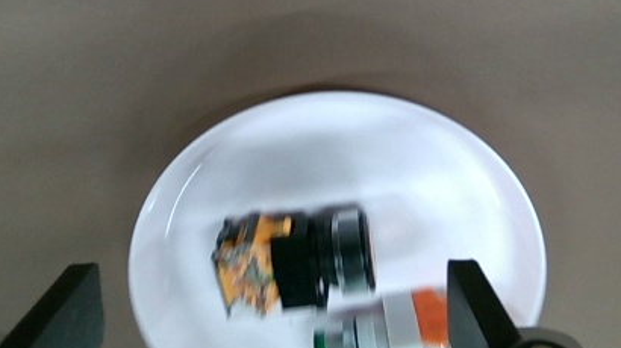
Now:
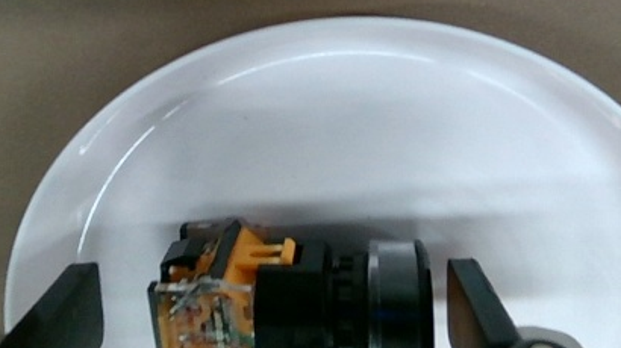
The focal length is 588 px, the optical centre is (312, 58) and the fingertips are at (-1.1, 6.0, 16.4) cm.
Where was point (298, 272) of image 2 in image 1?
[293, 236]
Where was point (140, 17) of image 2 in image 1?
[185, 102]
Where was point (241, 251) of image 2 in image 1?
[260, 230]
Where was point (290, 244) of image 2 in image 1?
[288, 221]
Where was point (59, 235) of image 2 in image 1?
[152, 235]
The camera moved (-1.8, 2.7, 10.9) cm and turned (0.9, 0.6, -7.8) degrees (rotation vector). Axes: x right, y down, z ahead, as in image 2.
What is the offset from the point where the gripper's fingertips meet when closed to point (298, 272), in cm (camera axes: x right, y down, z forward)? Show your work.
In image 1: (293, 236)
Lens distortion: small
Corrected for the turn = (293, 236) rotated by (-0.9, -0.6, 7.8) degrees = (262, 242)
Shift in x = 262 − 298 = -36 px
Pixels from centre = 262 − 312 = -50 px
Depth = (focal length × move right − pixels from centre × move ahead) / shift = (588 × (-1.8) − (-50) × 10.9) / (-36) = (-1058.4 − (-545)) / (-36) = -513.4 / (-36) = 14.3 cm
Right of the camera = (x − centre x) × depth / focal length = (298 − 312) × 14.3 / 588 = -0.3 cm
Down from the camera = (y − centre y) × depth / focal length = (272 − 58) × 14.3 / 588 = 5.2 cm
Offset = (right, down, depth) − fingertips = (-0.3, 5.2, 14.3) − (-1.1, 6.0, 16.4) = (0.8, -0.8, -2.1) cm
Between the fingers? yes
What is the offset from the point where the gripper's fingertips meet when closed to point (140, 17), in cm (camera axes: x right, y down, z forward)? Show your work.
In image 1: (185, 102)
Lens distortion: small
Corrected for the turn = (185, 102) rotated by (-0.9, -0.6, 7.8) degrees = (173, 93)
Shift in y = 93 − 17 = 76 px
Pixels from centre = 93 − 58 = 35 px
Depth = (focal length × move down − pixels from centre × move ahead) / shift = (588 × 2.7 − 35 × 10.9) / 76 = (1587.6 − 381.5) / 76 = 1206.1 / 76 = 15.9 cm
Right of the camera = (x − centre x) × depth / focal length = (140 − 312) × 15.9 / 588 = -4.7 cm
Down from the camera = (y − centre y) × depth / focal length = (17 − 58) × 15.9 / 588 = -1.1 cm
Offset = (right, down, depth) − fingertips = (-4.7, -1.1, 15.9) − (-1.1, 6.0, 16.4) = (-3.6, -7.1, -0.5) cm
Between the fingers? no
